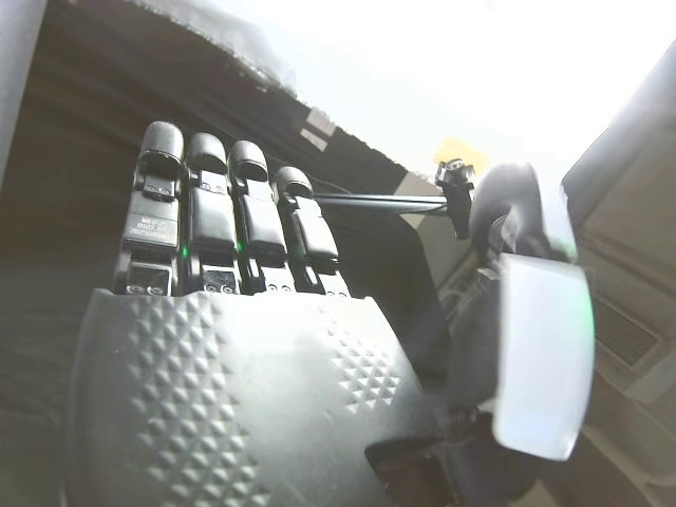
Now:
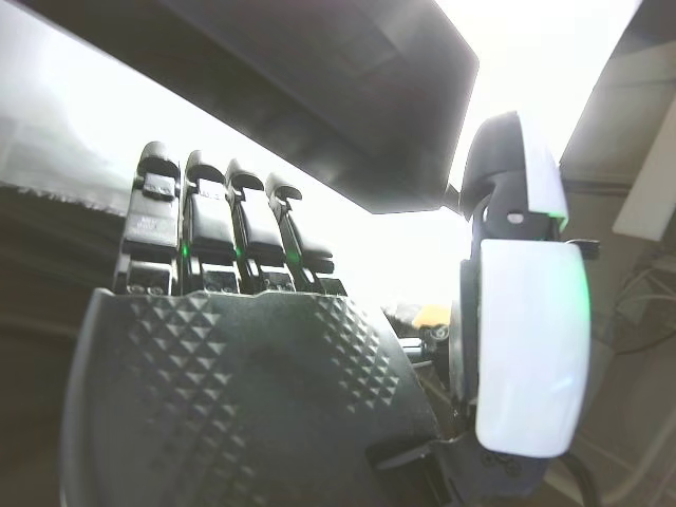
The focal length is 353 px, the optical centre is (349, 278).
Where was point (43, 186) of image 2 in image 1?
[149, 5]
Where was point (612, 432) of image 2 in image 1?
out of view
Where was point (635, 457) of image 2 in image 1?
out of view
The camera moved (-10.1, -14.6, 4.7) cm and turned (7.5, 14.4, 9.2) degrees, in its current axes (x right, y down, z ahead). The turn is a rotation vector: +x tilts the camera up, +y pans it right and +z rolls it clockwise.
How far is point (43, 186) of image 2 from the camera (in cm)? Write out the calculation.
Match in image 1: (149, 5)
Lens distortion: too large to triangulate
Depth ≈ 33.1 cm
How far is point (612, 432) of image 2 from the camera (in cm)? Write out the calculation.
Match in image 1: out of view, so can't triangulate
Depth ≈ 151.4 cm
